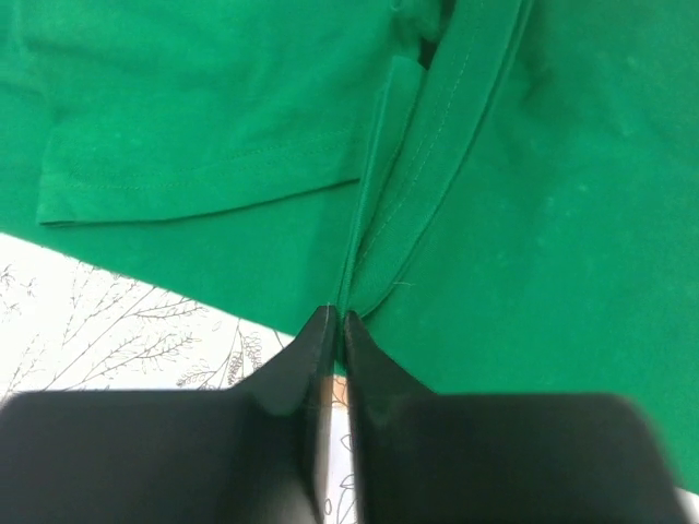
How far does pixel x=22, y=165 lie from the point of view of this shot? 19.9 cm
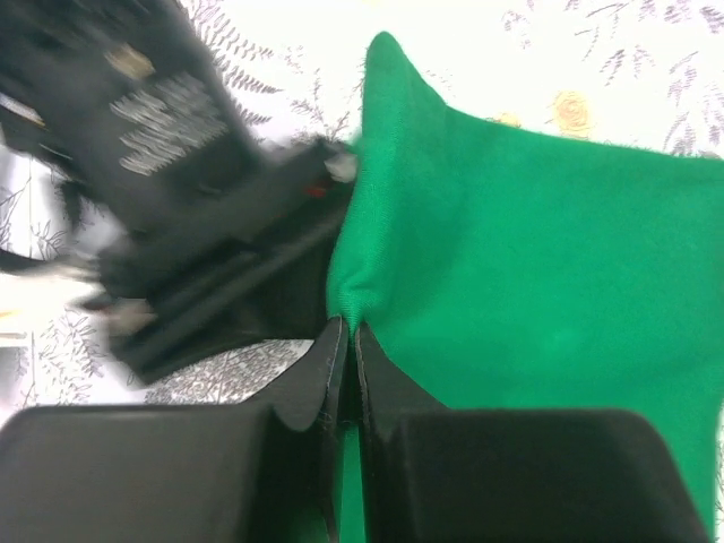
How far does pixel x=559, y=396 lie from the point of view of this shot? 21.0 cm
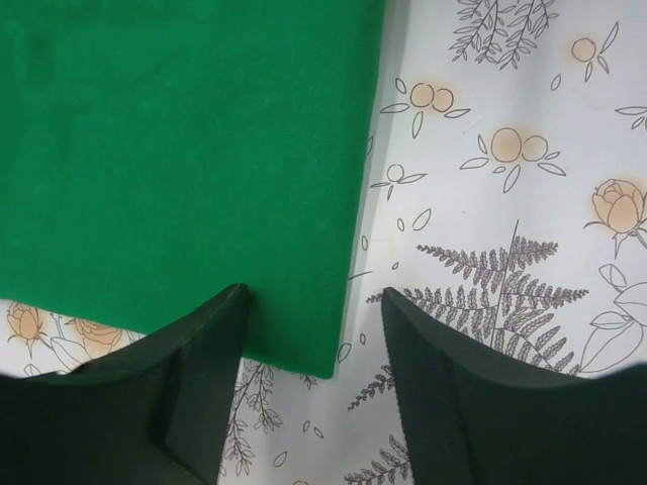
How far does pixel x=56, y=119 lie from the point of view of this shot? 16.7 cm
